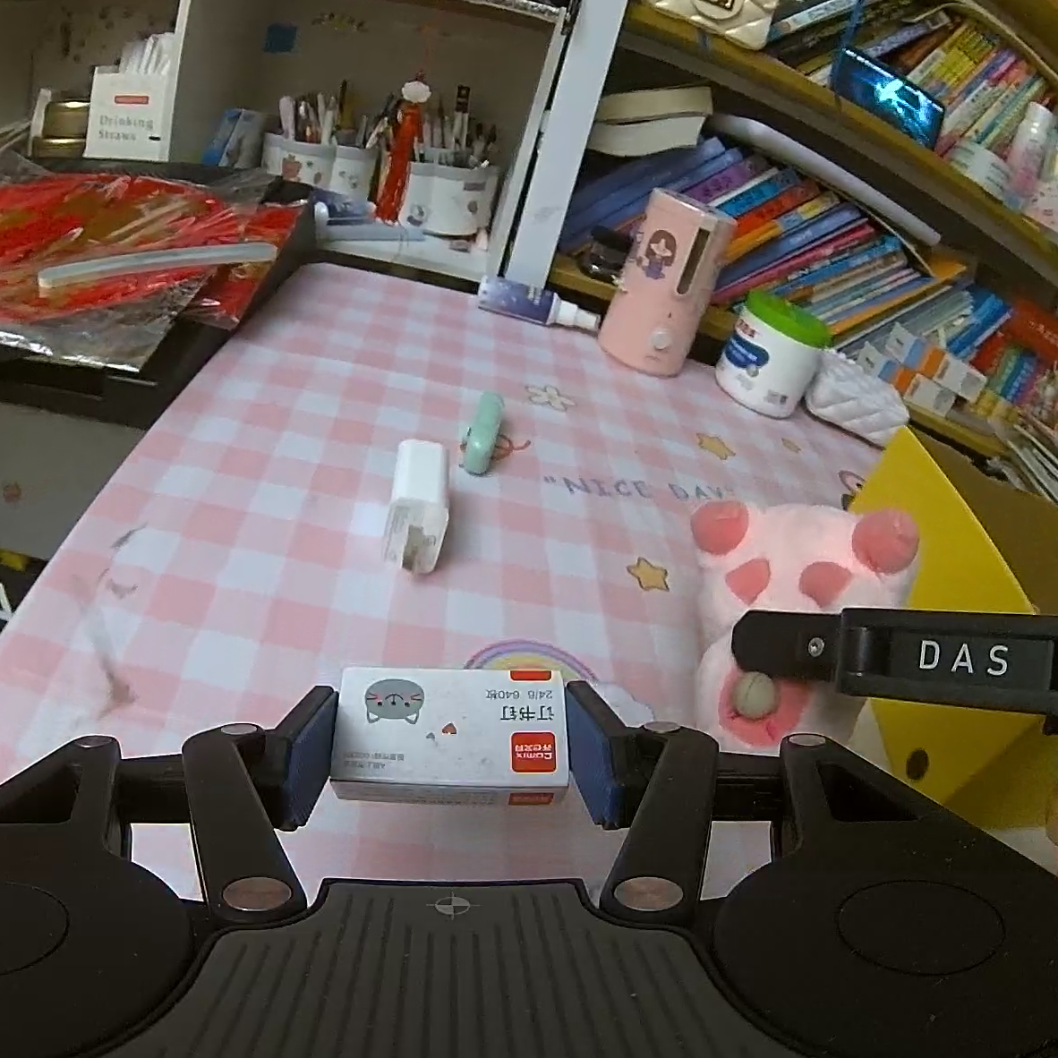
In this picture, how far from the camera is the yellow box @ (980, 565) in cm? Return JSON. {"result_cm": 26.5}
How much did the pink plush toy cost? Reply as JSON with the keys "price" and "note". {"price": null, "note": "The photo doesn't show what the plush toy cost."}
Edge to edge, how wide is the white charger @ (418, 506) in cm? Return JSON. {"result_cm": 2.8}
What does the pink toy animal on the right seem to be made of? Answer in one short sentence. It seems to be made of soft, fuzzy plush fabric.
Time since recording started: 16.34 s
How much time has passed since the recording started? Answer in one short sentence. 16.34 seconds have passed since the recording started.
Do you think the mint green case @ (482, 434) or the white charger @ (418, 506) is closer to the camera? Return JSON. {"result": "white charger"}
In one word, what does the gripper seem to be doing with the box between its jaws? Grasping
